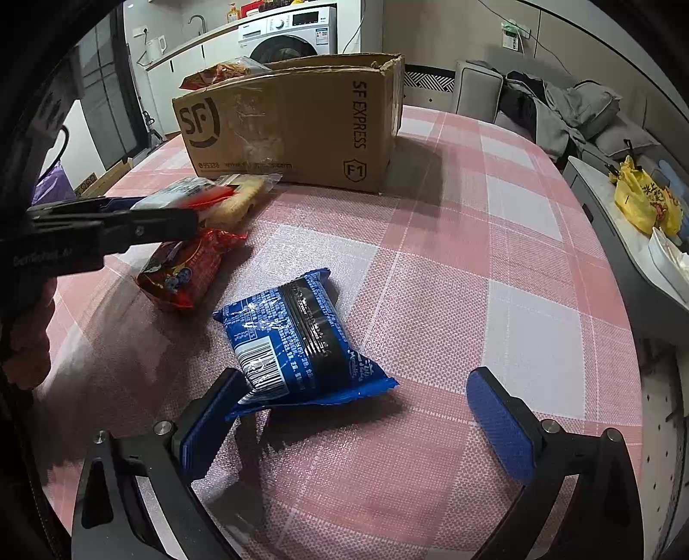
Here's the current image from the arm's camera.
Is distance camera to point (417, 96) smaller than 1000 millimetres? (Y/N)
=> N
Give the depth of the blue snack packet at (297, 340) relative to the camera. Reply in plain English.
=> I'd estimate 108 millimetres.
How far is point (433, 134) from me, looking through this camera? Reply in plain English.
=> Maybe 329 millimetres.
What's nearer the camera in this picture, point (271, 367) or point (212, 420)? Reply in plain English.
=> Point (212, 420) is nearer.
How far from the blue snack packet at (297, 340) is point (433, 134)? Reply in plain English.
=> Best guess: 370 millimetres.
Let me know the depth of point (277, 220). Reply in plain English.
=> Close to 200 millimetres.
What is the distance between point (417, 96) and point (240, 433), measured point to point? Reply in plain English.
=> About 2473 millimetres apart.
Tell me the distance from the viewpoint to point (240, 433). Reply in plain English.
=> 104 millimetres.
